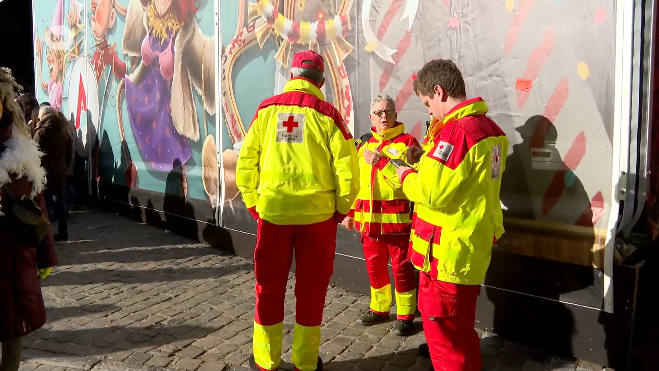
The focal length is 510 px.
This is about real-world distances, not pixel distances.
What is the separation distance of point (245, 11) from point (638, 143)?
452 cm

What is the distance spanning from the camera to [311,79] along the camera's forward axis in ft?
10.9

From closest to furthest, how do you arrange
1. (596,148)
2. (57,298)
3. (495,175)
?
(495,175) < (596,148) < (57,298)

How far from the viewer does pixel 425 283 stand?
2.92 metres

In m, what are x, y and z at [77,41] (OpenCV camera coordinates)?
(-5.03, -2.88, 10.07)

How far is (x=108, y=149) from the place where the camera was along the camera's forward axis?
9414mm

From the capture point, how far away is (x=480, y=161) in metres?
2.71

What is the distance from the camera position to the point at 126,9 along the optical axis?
8273 millimetres

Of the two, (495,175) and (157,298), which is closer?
(495,175)

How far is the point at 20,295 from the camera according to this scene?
9.29 feet

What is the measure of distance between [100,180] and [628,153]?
30.5 ft

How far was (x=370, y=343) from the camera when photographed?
3934 millimetres

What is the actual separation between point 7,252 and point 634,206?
383 cm

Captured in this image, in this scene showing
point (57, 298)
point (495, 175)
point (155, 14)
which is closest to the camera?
point (495, 175)

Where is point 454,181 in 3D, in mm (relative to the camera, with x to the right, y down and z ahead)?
(660, -23, 2666)

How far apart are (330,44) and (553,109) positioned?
2.40 meters

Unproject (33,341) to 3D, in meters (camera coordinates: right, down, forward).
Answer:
(-2.34, 1.23, 3.99)

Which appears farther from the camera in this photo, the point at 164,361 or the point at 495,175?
the point at 164,361

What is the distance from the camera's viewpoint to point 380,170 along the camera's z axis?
402cm

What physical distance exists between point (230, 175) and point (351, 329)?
300 centimetres

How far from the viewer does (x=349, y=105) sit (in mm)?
5117

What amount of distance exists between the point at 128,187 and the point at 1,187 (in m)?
6.46

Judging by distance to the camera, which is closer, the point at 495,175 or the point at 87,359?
the point at 495,175
